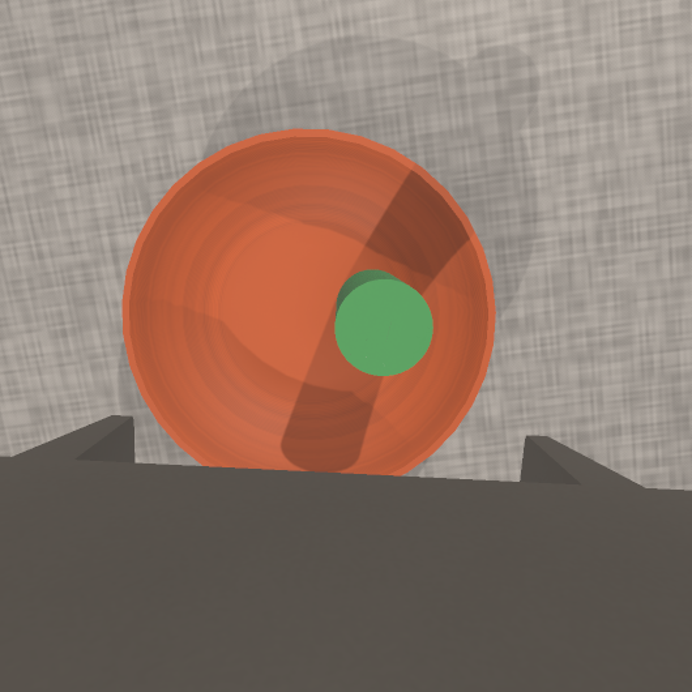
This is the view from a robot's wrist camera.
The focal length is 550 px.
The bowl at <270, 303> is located 4.9 in from the end effector's fingertips.
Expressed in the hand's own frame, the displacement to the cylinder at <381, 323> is 0.7 in to the right, 1.0 in up and 1.9 in forward.
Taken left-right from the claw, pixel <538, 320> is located 3.8 in to the right.
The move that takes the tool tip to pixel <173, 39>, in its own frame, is 2.8 in to the left, 5.5 in up and 5.0 in forward.
